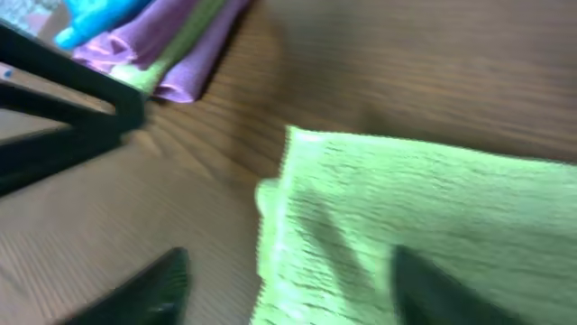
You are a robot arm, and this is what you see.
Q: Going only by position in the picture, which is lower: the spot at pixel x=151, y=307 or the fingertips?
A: the spot at pixel x=151, y=307
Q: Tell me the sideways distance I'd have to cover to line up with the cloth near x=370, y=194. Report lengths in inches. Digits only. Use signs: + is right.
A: 1.5
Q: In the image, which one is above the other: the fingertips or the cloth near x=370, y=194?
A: the cloth near x=370, y=194
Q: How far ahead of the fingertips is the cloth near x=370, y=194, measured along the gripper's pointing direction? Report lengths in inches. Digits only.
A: 1.6
